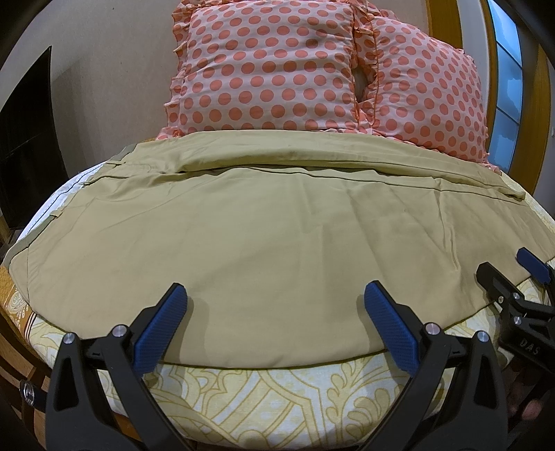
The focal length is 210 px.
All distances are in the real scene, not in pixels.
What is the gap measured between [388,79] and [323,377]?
570 mm

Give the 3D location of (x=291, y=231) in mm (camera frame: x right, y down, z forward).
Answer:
(12, 4, 156)

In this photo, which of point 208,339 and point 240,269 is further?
point 240,269

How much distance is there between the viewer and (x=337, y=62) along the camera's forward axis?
35.2 centimetres

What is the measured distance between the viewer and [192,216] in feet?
0.583

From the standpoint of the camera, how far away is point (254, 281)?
0.412 feet

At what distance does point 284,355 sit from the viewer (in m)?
0.088

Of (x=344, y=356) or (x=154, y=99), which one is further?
(x=154, y=99)

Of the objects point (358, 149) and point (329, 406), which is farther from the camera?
point (358, 149)

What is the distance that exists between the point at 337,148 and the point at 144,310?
28.0cm

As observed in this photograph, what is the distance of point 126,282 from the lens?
118mm

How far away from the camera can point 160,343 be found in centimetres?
7.2

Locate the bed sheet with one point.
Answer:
[278,399]

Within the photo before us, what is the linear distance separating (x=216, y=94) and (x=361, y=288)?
441 millimetres

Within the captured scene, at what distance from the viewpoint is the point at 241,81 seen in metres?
0.365

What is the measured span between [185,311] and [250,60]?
0.464m

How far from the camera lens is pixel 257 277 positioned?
12.8 cm

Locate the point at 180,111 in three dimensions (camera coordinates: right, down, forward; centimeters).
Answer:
(-21.9, -26.2, 40.2)
